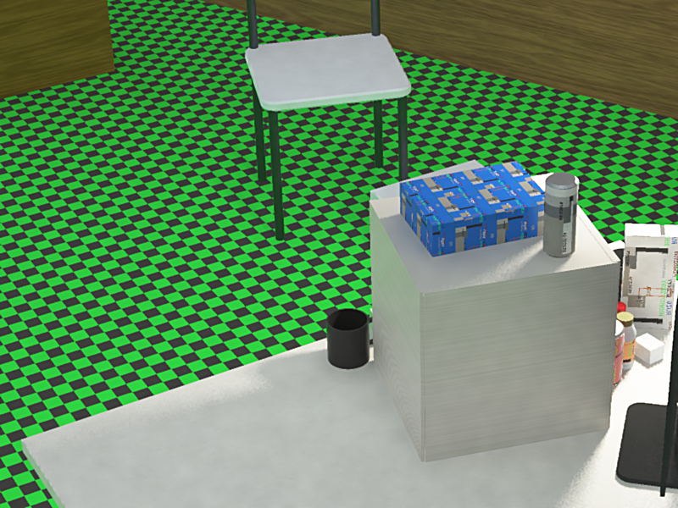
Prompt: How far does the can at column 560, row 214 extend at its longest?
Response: 0.14 m

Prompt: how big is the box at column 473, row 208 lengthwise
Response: 0.23 m

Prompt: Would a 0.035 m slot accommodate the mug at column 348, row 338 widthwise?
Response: no

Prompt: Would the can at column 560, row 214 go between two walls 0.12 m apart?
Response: yes

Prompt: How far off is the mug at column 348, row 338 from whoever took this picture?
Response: 3.05 m

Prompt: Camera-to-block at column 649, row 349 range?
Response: 3.05 m

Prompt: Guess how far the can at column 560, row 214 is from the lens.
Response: 2.70 m

